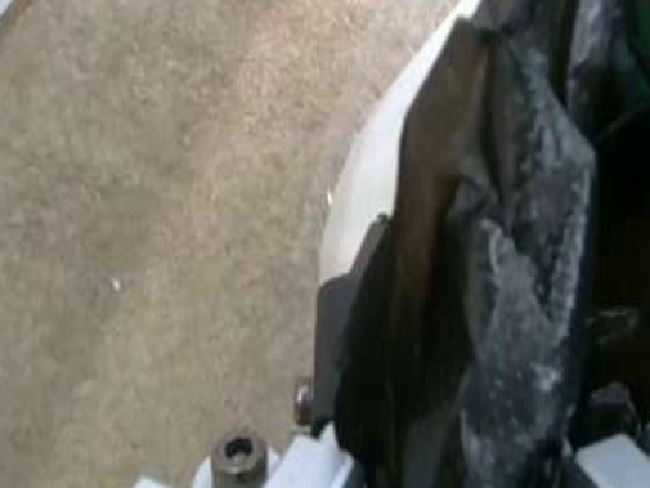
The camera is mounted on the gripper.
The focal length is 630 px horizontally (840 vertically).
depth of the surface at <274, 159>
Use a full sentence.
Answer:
Measured from the camera, the surface at <274, 159> is 40.5 cm away.
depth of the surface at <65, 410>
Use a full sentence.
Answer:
Measured from the camera, the surface at <65, 410> is 31.4 cm away.
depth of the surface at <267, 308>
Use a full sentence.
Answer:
Measured from the camera, the surface at <267, 308> is 36.1 cm away.
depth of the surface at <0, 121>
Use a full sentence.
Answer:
Measured from the camera, the surface at <0, 121> is 36.8 cm away.
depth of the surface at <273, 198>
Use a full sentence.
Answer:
Measured from the camera, the surface at <273, 198> is 39.2 cm away.
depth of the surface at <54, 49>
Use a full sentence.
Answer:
Measured from the camera, the surface at <54, 49> is 39.7 cm away.
